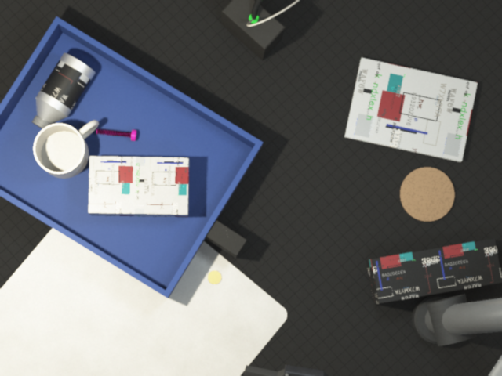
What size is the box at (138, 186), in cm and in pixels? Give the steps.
True size: about 16.3 cm
Edge pixels: (88, 185), (188, 187)
Apparent size = sqrt((188 - 88)^2 + (187 - 185)^2) = 100 px
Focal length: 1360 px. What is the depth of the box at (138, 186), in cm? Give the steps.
Depth = focal length * true size / apparent size = 1360 * 16.3 / 100 = 221.7 cm
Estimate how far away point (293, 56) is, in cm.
232.4
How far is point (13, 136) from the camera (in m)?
2.292
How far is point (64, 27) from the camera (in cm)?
223.8
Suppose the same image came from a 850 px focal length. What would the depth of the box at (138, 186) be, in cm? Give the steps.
Depth = focal length * true size / apparent size = 850 * 16.3 / 100 = 138.6 cm
